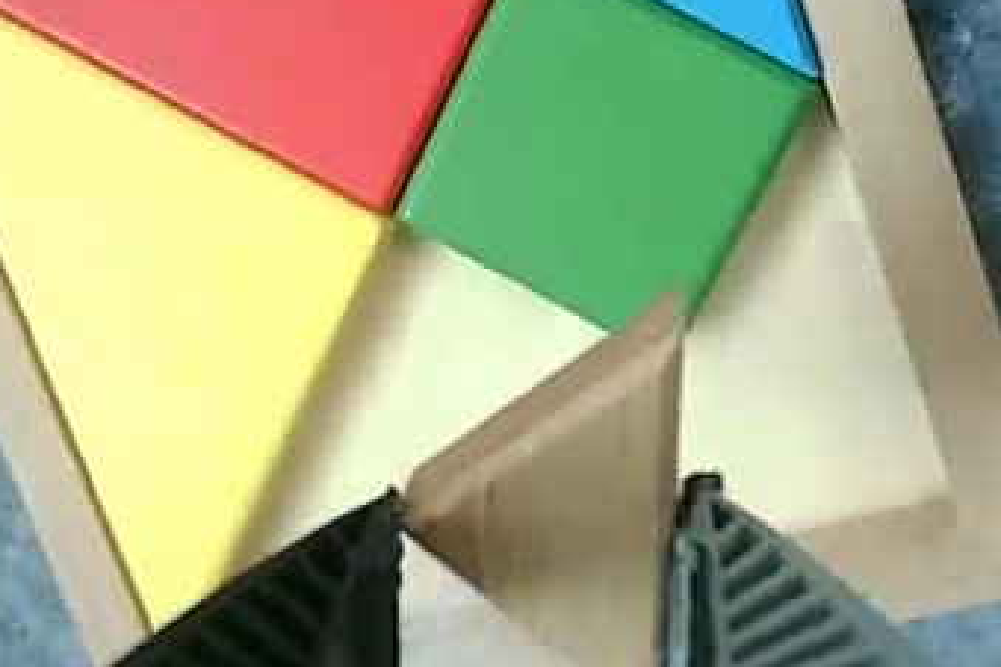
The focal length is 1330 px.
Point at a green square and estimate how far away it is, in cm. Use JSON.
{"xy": [606, 146], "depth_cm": 14.5}
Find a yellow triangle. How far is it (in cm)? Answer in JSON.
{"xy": [184, 272], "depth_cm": 16.1}
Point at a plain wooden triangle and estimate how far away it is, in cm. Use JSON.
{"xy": [574, 485], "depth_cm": 11.4}
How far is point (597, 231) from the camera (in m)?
0.148
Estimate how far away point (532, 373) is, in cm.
16.4
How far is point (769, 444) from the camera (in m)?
0.160
